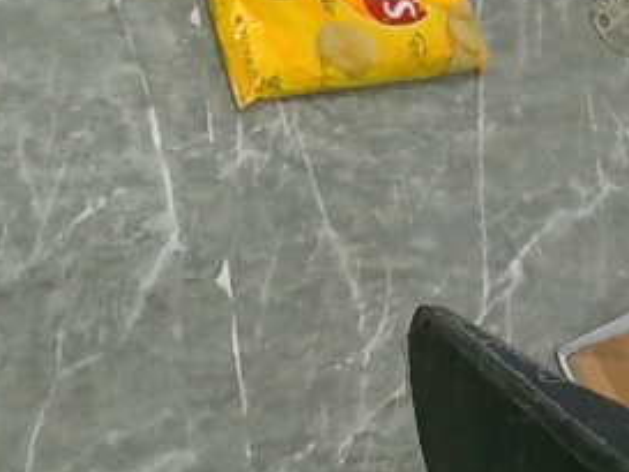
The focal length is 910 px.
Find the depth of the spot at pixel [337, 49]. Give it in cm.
In camera coordinates, the spot at pixel [337, 49] has a depth of 64 centimetres.
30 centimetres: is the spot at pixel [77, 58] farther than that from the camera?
yep
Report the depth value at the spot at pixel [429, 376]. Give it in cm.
The spot at pixel [429, 376] is at a depth of 14 centimetres.
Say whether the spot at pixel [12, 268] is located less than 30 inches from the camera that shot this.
yep
